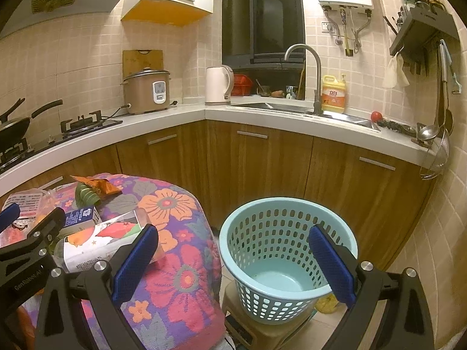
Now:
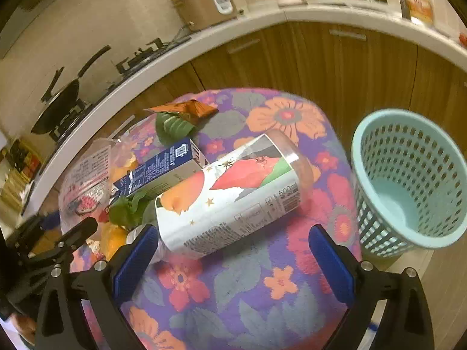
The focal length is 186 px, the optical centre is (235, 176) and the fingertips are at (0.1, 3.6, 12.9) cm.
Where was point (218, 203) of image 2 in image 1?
[98, 244]
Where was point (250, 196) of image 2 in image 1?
[115, 243]
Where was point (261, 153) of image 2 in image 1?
[127, 220]
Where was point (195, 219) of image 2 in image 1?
[84, 251]
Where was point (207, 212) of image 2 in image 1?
[91, 248]
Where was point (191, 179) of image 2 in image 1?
[87, 229]
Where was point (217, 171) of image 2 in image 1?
[102, 226]
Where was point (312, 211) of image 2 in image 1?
[165, 267]
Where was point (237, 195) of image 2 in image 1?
[109, 241]
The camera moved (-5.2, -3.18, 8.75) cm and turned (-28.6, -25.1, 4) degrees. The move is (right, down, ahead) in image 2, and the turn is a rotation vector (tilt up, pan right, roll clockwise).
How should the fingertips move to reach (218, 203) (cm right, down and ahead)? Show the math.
In image 1: (98, 244)
Lens distortion: too large to triangulate
Depth ≈ 12.8 cm
Right of the camera = (x - centre x) × depth / focal length = (218 - 235) × 12.8 / 186 = -1.2 cm
Down from the camera = (y - centre y) × depth / focal length = (203 - 176) × 12.8 / 186 = 1.9 cm
From the fingertips = (right, down, depth) - fingertips = (-1.2, 1.9, 12.8) - (0.1, 3.6, 12.9) = (-1.3, -1.7, -0.1) cm
Between the fingers? maybe
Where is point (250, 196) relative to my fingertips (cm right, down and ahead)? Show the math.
In image 1: (115, 243)
Lens distortion: too large to triangulate
Depth ≈ 12.4 cm
Right of the camera = (x - centre x) × depth / focal length = (250 - 235) × 12.4 / 186 = 1.0 cm
Down from the camera = (y - centre y) × depth / focal length = (196 - 176) × 12.4 / 186 = 1.3 cm
From the fingertips = (right, down, depth) - fingertips = (1.0, 1.3, 12.4) - (0.1, 3.6, 12.9) = (0.9, -2.3, -0.5) cm
Between the fingers? no
